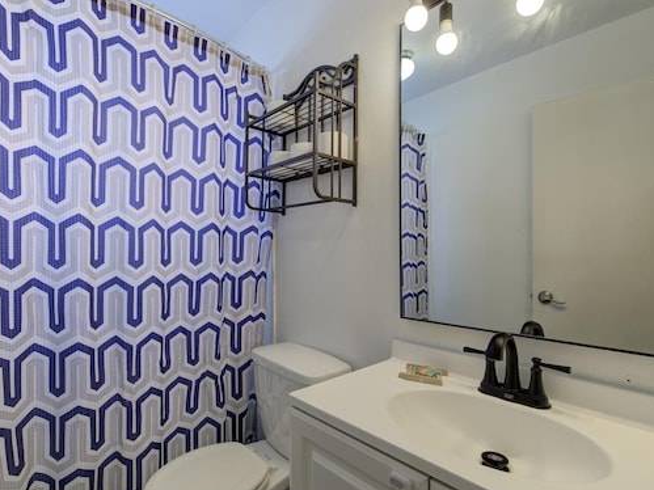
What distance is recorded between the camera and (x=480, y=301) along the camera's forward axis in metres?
1.04

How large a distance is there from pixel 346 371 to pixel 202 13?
1953 millimetres

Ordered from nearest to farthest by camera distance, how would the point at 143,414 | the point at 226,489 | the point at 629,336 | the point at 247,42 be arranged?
the point at 629,336 → the point at 226,489 → the point at 143,414 → the point at 247,42

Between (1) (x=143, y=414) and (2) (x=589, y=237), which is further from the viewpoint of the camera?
(1) (x=143, y=414)

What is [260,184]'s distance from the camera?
1.67 meters

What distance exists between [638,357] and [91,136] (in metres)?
1.73

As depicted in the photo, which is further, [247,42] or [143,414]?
[247,42]

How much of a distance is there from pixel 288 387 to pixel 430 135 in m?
1.04

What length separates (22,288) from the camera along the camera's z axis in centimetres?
105

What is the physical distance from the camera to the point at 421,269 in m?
1.17

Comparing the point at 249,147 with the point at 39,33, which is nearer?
the point at 39,33

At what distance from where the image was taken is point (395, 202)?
1234 millimetres

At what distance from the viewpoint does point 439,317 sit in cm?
111

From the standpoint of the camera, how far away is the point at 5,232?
3.36 ft

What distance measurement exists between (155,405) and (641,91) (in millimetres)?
1792

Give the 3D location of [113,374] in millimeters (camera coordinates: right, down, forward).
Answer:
(-821, 496, 1223)

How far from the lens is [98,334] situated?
47.0 inches

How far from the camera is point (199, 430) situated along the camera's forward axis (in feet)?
4.70

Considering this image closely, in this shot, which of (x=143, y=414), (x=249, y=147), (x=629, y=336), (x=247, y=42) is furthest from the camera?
(x=247, y=42)

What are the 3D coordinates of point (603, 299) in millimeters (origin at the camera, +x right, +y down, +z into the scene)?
(652, 132, 848)

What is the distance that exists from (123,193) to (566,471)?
1.55m

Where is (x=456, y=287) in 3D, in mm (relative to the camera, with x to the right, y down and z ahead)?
(403, 137, 1093)

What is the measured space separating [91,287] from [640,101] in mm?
1678
